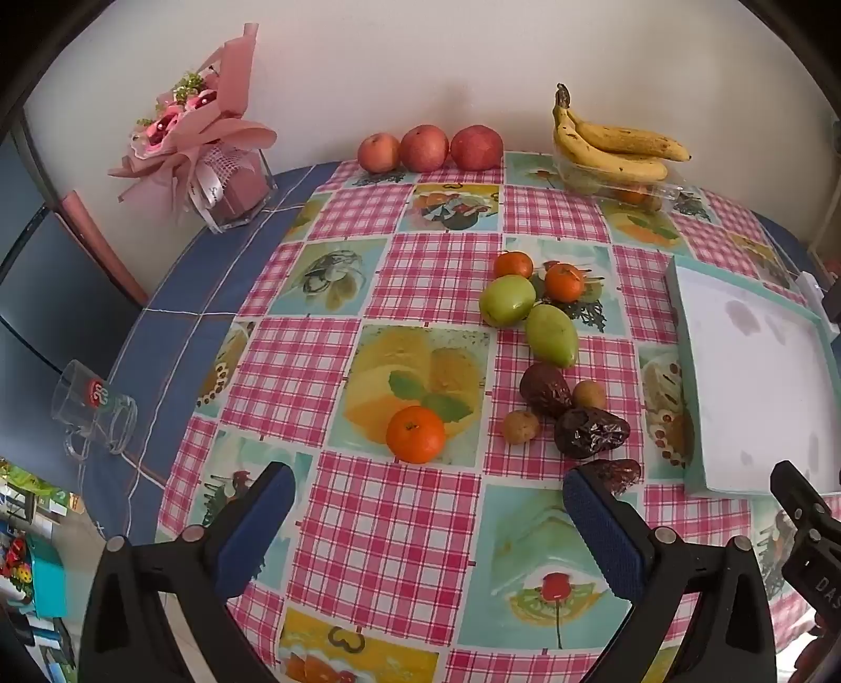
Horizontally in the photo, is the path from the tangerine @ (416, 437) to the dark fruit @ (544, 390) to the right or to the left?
right
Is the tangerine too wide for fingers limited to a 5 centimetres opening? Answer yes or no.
no
